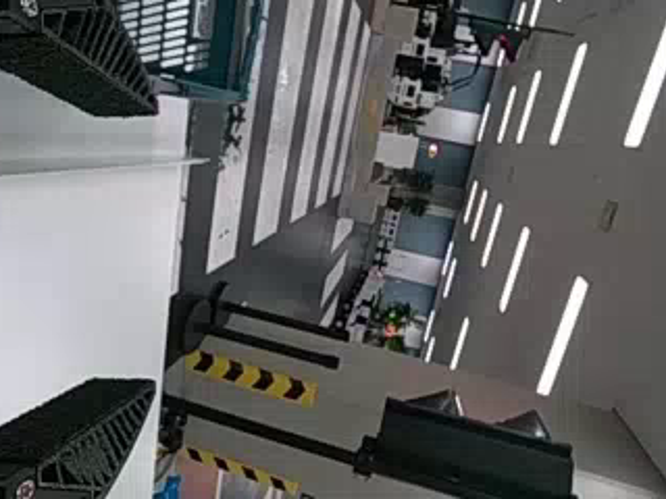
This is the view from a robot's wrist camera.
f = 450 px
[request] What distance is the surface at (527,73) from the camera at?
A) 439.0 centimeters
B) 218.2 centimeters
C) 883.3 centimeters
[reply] C) 883.3 centimeters
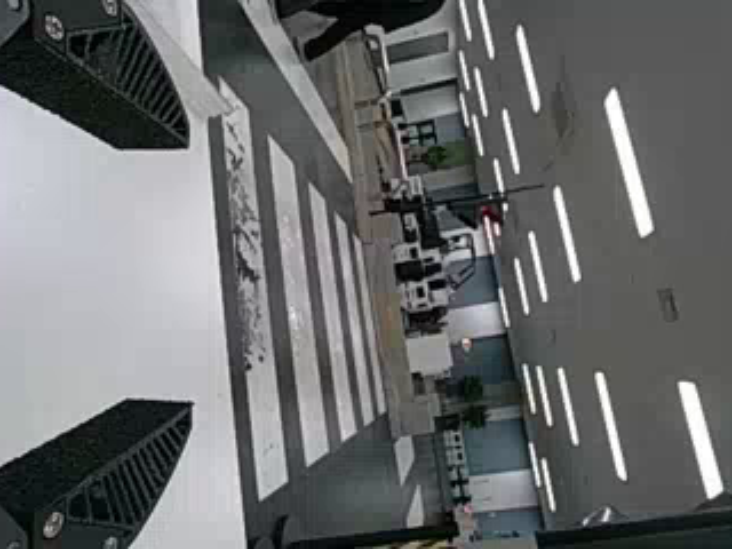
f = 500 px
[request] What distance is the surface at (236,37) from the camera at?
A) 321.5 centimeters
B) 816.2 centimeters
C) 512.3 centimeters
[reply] A) 321.5 centimeters
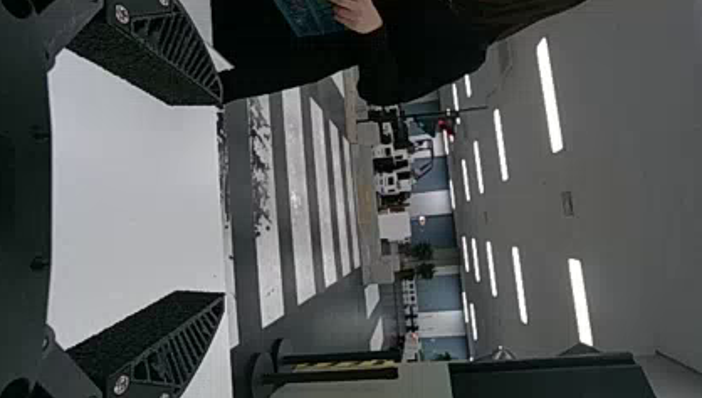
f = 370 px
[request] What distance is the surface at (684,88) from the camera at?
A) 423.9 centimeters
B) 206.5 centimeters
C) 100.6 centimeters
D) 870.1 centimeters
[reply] B) 206.5 centimeters
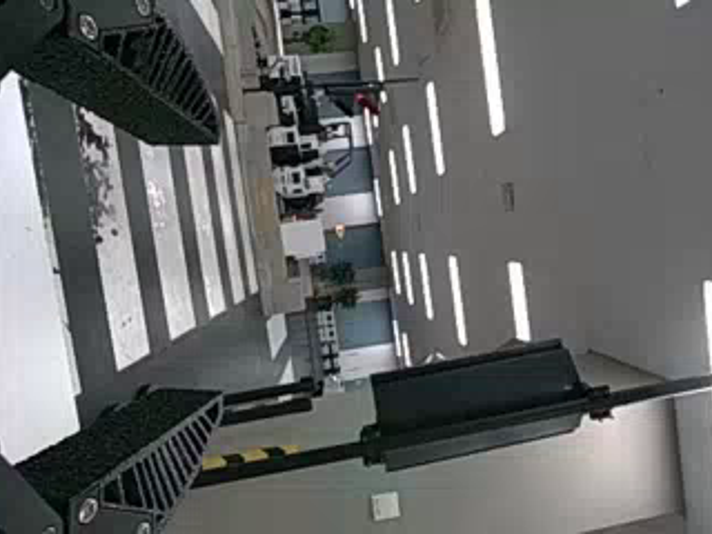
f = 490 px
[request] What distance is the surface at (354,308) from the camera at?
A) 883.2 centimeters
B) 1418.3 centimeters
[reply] B) 1418.3 centimeters
